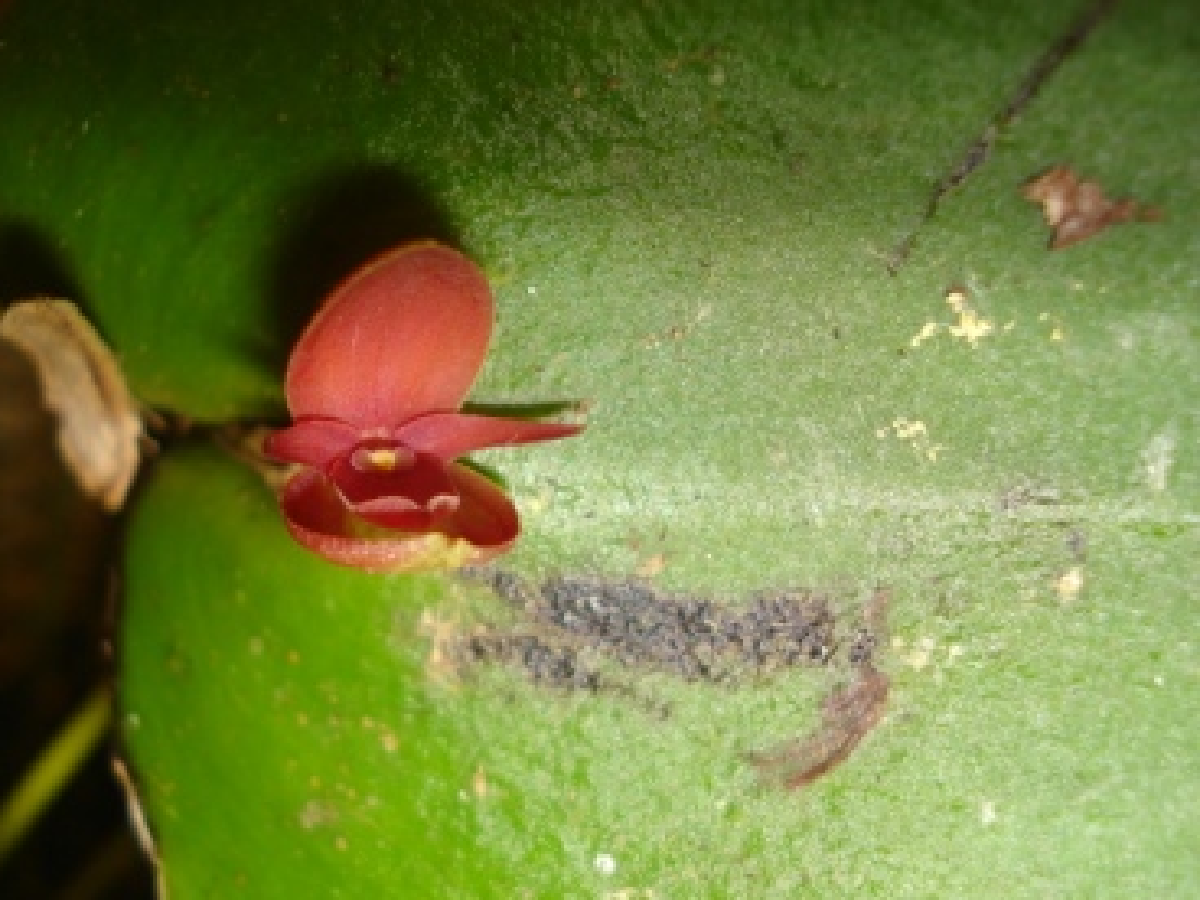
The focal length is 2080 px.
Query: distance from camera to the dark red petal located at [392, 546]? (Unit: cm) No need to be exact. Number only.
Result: 9
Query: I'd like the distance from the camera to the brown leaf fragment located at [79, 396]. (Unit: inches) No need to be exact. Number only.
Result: 4
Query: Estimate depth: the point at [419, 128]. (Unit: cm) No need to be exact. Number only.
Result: 10
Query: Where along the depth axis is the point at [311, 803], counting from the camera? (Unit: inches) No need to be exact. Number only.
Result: 4
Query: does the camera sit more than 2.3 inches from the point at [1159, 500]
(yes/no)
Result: Yes
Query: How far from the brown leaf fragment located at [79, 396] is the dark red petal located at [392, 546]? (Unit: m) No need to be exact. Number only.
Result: 0.03
